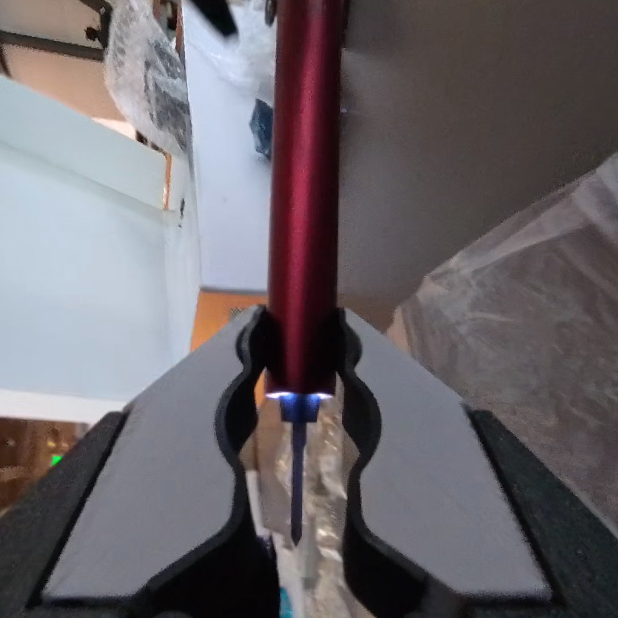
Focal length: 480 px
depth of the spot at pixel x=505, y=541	6.7 centimetres.
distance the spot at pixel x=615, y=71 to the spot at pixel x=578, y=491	12.3 centimetres.
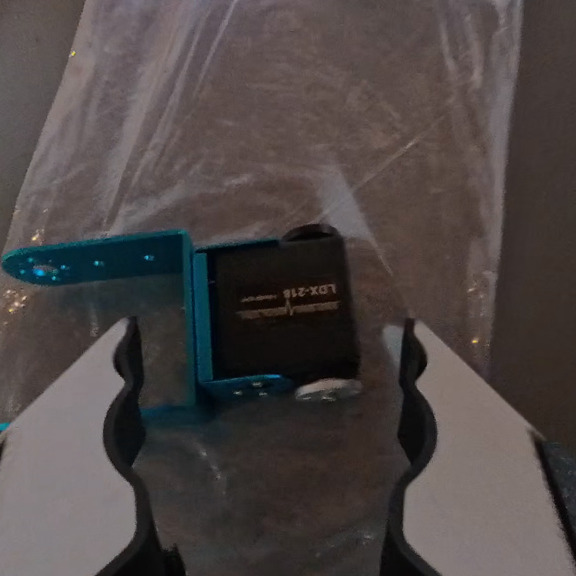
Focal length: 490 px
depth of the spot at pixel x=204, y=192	18.7 centimetres.
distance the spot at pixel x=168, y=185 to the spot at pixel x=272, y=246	6.0 centimetres.
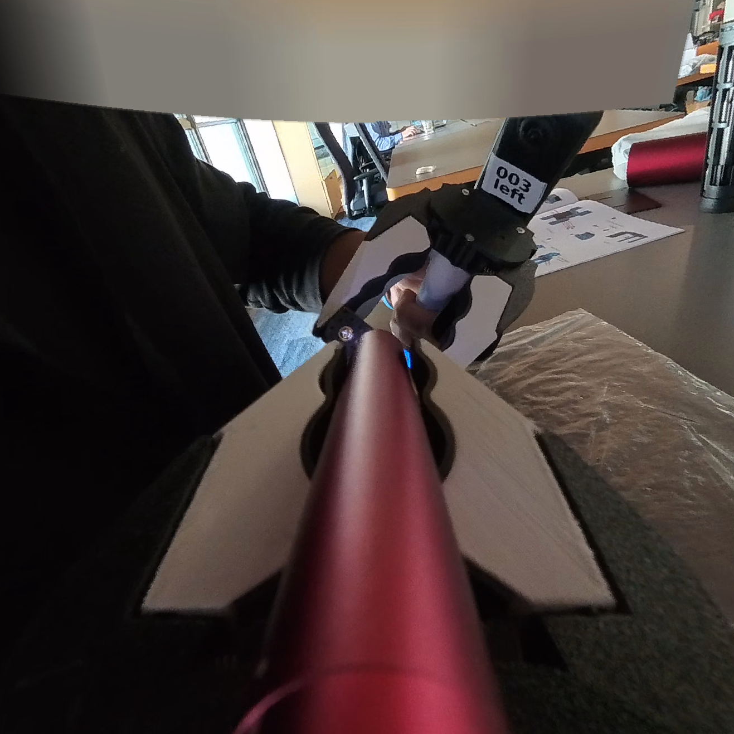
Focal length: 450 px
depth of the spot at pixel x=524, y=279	27.2 centimetres.
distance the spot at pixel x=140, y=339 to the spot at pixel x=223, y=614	20.0 centimetres.
